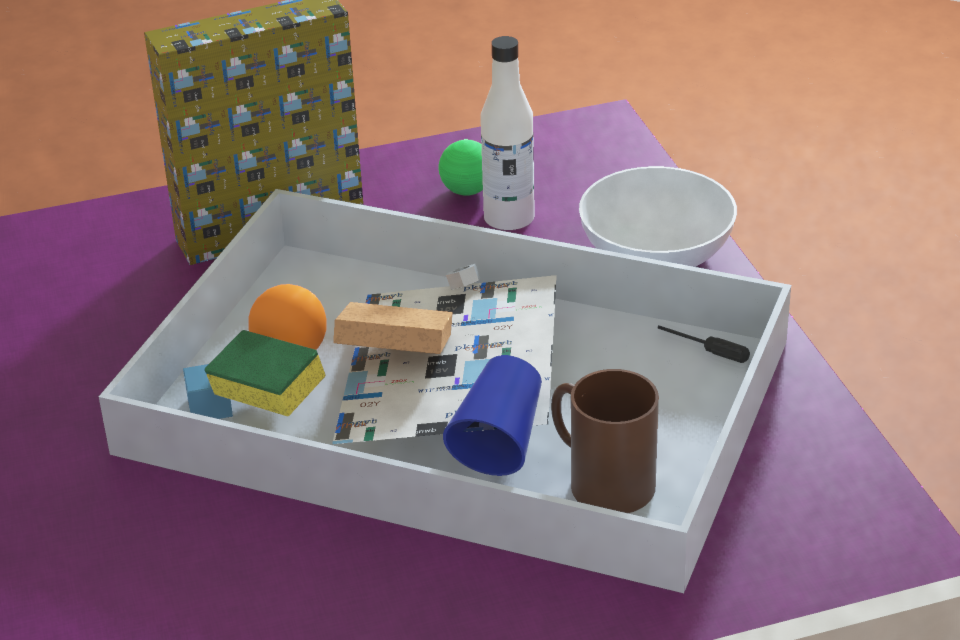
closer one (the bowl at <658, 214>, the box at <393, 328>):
the box
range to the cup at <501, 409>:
1.74 m
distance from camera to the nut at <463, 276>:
2.02 m
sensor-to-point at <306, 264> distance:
2.15 m
